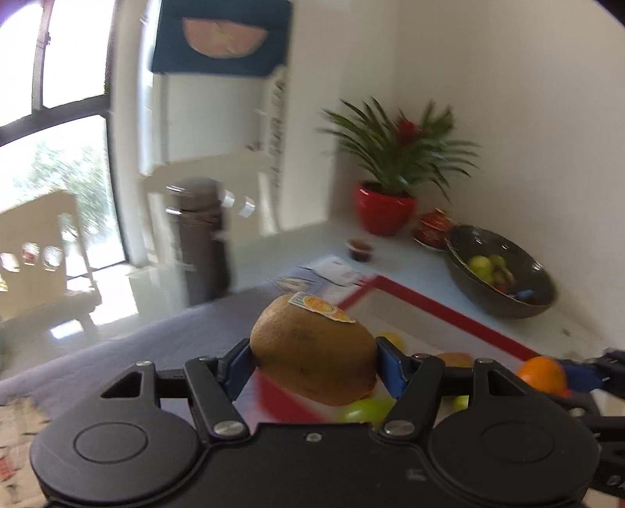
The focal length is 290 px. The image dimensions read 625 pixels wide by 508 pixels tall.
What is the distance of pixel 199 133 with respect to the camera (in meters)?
0.950

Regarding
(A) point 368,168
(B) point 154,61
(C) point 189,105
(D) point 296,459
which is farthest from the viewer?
(C) point 189,105

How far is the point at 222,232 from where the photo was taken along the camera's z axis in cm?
36.9

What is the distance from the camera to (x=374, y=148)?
596mm

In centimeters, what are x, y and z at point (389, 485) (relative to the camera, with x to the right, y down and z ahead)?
(1.4, 4.0, 4.3)

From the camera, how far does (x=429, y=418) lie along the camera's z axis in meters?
0.066

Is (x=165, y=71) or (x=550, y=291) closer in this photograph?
(x=550, y=291)

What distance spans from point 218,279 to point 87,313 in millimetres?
251

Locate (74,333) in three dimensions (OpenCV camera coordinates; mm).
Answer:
(-374, 94, 333)

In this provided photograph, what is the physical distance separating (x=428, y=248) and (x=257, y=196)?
467 mm

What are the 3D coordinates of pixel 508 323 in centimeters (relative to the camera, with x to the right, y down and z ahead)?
(36.3, 9.4, 45.1)

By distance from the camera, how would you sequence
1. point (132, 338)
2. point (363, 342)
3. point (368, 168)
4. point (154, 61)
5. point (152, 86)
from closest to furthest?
point (363, 342) < point (132, 338) < point (368, 168) < point (154, 61) < point (152, 86)

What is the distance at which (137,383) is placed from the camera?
8.2 centimetres

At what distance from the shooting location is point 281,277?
0.452 metres

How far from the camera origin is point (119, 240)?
1626 mm

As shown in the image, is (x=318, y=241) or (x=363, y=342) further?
(x=318, y=241)

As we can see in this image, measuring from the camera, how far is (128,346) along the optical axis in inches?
11.72

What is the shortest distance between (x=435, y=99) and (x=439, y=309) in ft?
1.933

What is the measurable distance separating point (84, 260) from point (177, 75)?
730 millimetres

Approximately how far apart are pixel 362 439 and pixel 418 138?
2.186ft

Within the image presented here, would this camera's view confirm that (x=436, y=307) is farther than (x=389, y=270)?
No

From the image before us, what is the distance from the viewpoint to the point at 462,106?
564 millimetres

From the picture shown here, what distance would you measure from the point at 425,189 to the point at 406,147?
0.605 ft
